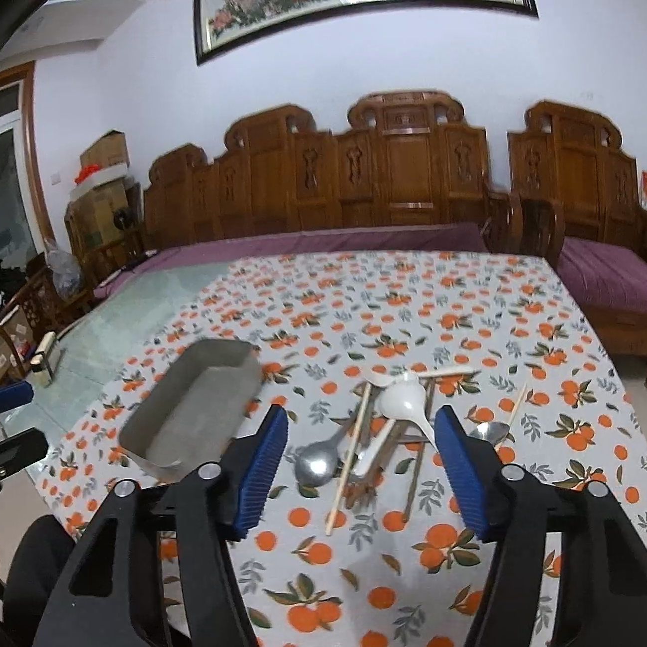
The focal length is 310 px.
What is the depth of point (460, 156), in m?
1.114
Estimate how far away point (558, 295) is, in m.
0.511
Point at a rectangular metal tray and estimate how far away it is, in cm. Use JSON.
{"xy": [187, 421], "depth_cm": 35.0}
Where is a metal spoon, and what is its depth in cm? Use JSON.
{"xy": [317, 459], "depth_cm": 30.1}
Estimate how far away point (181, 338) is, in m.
0.526
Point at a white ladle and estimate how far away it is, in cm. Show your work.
Pixel: (380, 380)
Endpoints: (367, 380), (473, 373)
Span in pixels = √((473 − 367)² + (380 − 373)²) = 106 px
Actual span ≈ 13.8 cm
Depth = focal length × actual span ÷ span in pixels = 310 × 13.8 ÷ 106 = 40.4 cm
